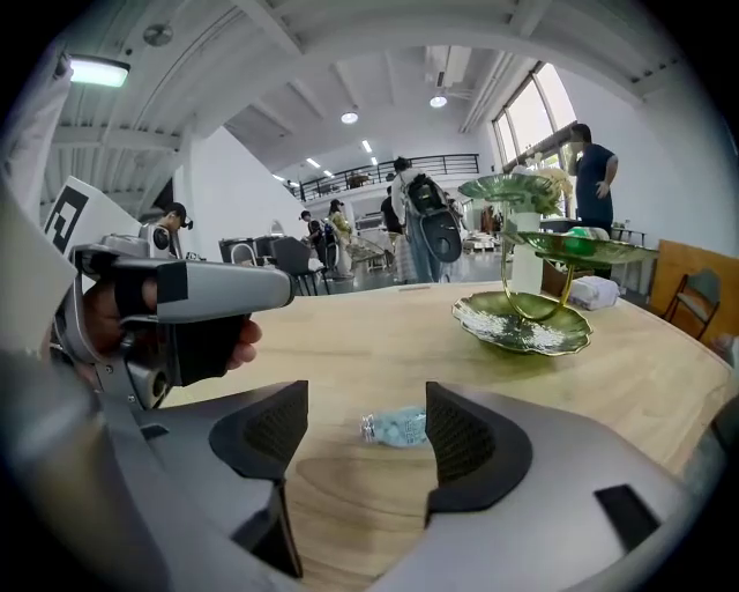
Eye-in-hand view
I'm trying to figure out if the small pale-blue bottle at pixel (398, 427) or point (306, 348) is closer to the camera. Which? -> The small pale-blue bottle at pixel (398, 427)
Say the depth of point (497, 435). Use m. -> 0.038m
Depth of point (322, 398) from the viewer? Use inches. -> 8.4in
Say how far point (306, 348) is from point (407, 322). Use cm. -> 22.7cm
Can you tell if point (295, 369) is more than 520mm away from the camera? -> No
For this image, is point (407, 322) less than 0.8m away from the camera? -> Yes
